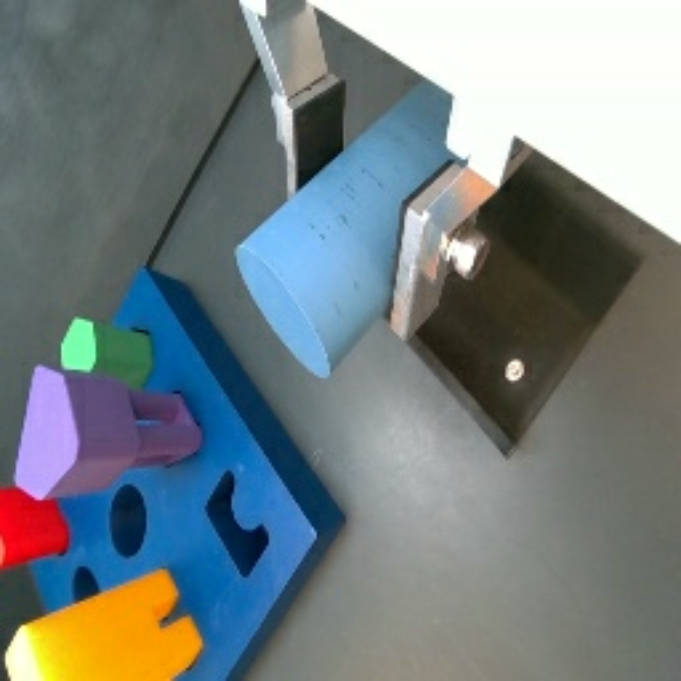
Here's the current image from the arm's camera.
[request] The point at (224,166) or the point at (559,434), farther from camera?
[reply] The point at (224,166), by depth.
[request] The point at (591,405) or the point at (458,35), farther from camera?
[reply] The point at (591,405), by depth.
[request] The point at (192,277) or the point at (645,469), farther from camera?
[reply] The point at (192,277), by depth.
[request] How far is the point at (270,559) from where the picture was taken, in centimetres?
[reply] Roughly 27.7 centimetres.
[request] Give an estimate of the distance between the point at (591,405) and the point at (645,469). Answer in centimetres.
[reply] They're about 3.7 centimetres apart.
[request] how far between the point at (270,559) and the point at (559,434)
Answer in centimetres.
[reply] It's about 19.5 centimetres.
